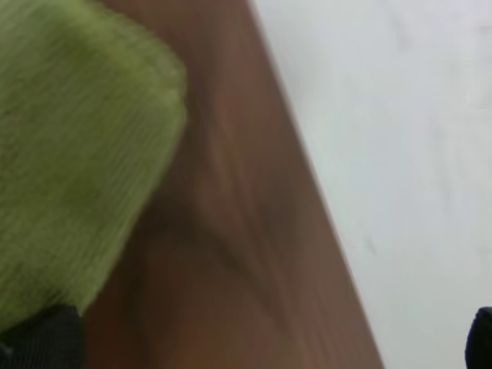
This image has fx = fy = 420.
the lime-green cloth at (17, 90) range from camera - 11.3cm
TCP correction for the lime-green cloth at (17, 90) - Left by 6.7cm, up by 4.4cm
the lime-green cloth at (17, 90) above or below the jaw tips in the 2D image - Above
